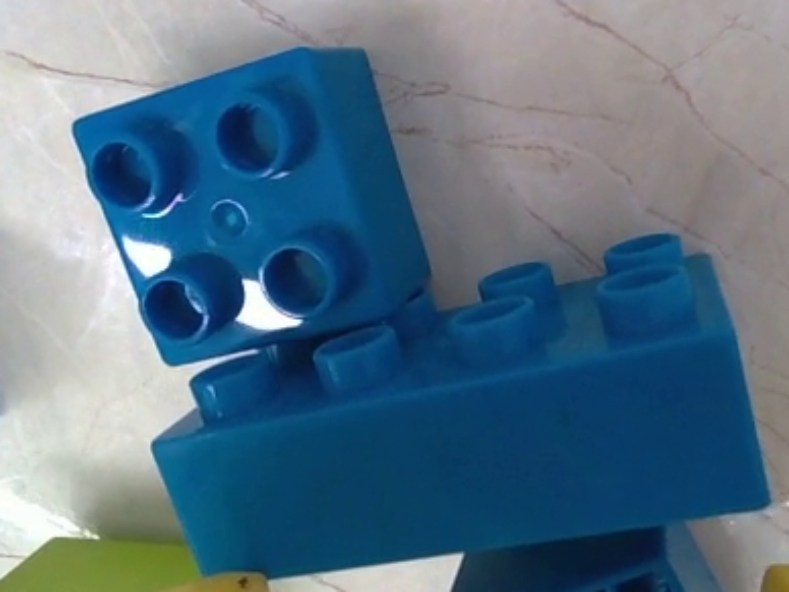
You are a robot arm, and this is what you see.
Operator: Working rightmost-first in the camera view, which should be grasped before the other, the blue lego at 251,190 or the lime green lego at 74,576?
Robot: the blue lego
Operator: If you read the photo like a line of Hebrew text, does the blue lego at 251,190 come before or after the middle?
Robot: after
